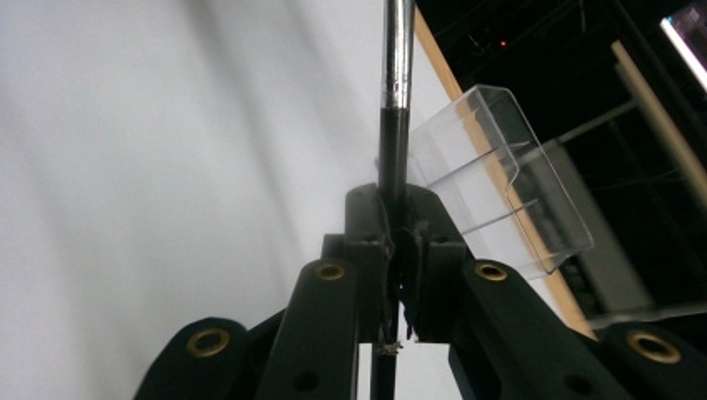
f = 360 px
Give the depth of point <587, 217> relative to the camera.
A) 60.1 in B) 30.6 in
A)
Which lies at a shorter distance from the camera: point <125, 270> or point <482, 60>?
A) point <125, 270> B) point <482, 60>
A)
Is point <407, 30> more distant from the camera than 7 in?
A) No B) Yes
A)
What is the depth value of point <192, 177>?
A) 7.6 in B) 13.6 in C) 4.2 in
A)
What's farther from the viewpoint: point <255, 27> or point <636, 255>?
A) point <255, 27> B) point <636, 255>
B)
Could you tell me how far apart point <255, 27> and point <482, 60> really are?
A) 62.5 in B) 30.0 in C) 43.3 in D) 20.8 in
A)
